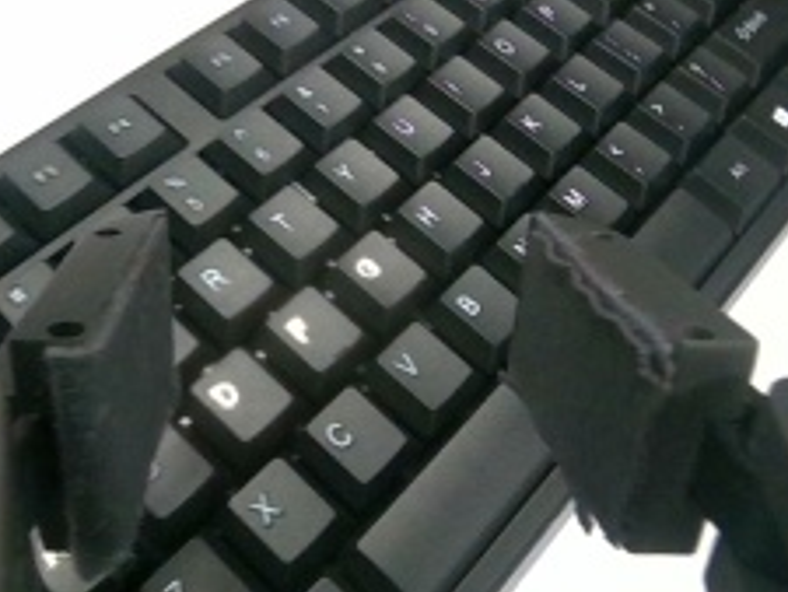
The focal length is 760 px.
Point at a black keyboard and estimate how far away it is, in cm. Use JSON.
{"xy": [632, 75], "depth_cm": 18.0}
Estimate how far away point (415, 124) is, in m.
0.17
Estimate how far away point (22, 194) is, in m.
0.15
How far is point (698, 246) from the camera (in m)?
0.16
